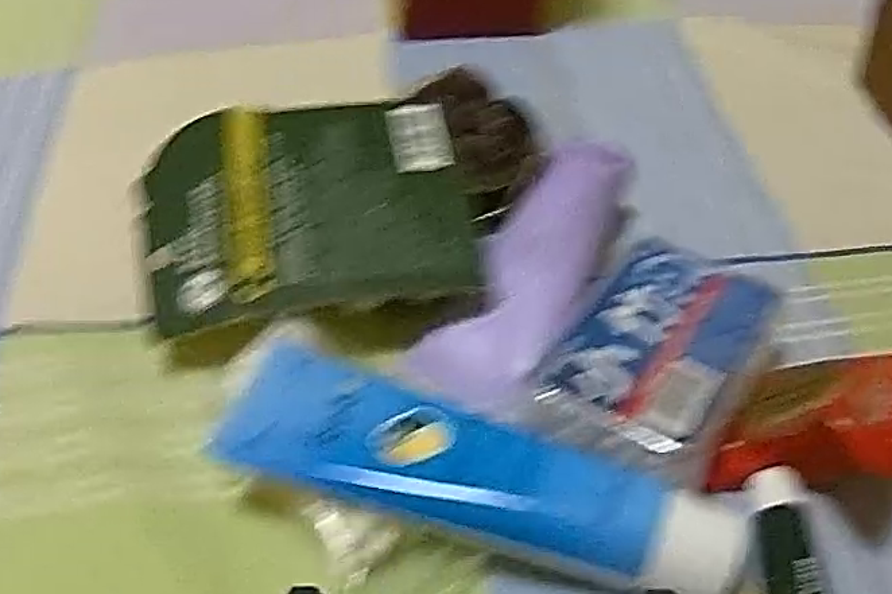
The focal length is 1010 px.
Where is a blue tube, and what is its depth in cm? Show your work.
Location: (317, 423)
Edge pixels: (241, 396), (738, 572)
Apparent size = sqrt((738 - 241)^2 + (572 - 396)^2) = 527 px
True size: about 14.4 cm
Distance from the camera = focal length * true size / apparent size = 1010 * 14.4 / 527 = 27.6 cm
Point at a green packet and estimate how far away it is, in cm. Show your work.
Location: (332, 204)
Edge pixels: (143, 231), (465, 186)
Apparent size = sqrt((465 - 143)^2 + (231 - 186)^2) = 325 px
True size: about 11.1 cm
Distance from the camera = focal length * true size / apparent size = 1010 * 11.1 / 325 = 34.5 cm
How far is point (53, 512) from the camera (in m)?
0.277
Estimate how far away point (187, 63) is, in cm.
43.7
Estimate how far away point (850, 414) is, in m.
0.266
